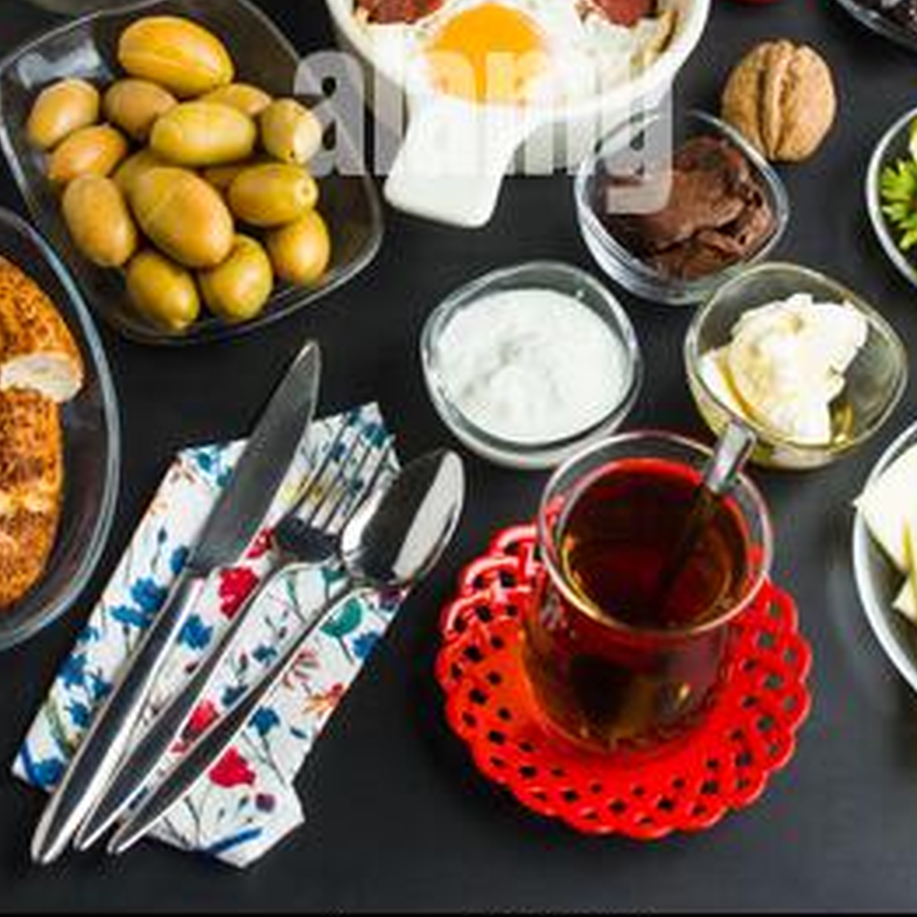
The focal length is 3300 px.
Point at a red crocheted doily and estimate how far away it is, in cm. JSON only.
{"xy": [617, 778], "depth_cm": 106.2}
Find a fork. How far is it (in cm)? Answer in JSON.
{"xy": [292, 554], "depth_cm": 109.7}
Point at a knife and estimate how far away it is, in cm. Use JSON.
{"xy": [180, 600], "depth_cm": 108.7}
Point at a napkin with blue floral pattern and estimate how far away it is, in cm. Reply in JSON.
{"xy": [302, 694], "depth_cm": 108.1}
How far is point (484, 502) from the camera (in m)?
1.134
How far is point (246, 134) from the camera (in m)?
1.187
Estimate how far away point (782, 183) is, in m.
1.231
